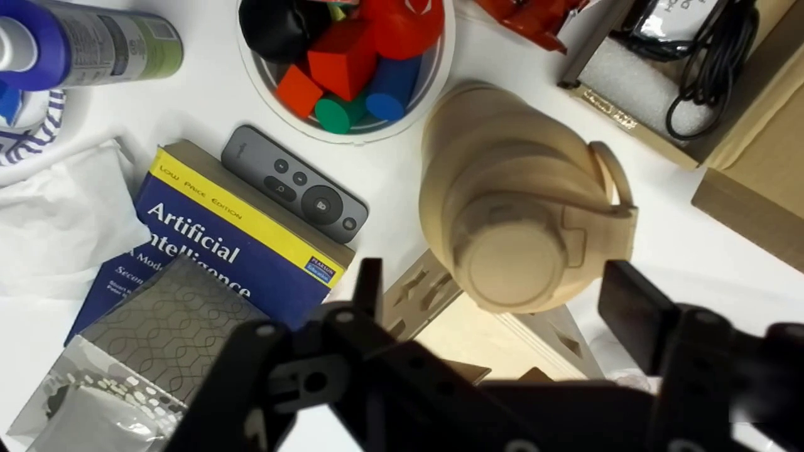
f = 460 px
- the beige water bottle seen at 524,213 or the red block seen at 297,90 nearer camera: the beige water bottle
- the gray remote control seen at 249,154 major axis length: 14 cm
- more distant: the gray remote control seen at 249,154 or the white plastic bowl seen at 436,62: the gray remote control
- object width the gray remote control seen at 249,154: 5 cm
